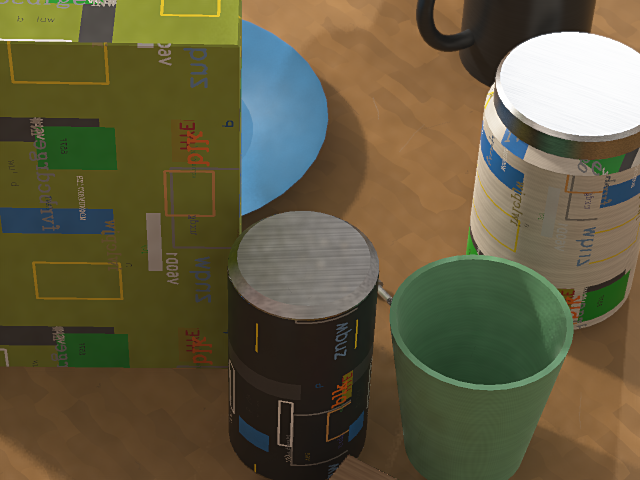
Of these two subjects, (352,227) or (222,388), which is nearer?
(352,227)

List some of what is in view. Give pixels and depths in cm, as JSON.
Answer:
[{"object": "cup", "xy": [481, 345], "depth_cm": 86.4}, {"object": "jar", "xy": [563, 169], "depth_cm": 84.1}]

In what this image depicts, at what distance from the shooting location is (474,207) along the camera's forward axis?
0.909 meters

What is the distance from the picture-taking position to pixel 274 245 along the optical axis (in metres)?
0.788

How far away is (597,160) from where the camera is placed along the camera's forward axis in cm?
84.1

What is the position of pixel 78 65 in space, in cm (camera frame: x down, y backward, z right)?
(-7.3, -75.9, -10.2)

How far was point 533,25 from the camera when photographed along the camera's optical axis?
1019mm

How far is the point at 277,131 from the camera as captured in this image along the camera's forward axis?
1011mm

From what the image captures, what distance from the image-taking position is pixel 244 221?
38.30 inches

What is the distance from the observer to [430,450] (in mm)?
831

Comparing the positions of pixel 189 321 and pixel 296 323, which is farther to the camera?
pixel 189 321

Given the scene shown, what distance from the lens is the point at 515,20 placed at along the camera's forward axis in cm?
101.9

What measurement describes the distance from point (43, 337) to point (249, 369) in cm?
13.1

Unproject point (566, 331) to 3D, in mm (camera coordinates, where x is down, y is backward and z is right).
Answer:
(41, -805, 110)

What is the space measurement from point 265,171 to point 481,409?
0.245 m

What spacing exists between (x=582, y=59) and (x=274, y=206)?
0.201 metres

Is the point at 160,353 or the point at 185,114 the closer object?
the point at 185,114

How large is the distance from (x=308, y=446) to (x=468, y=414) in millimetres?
78
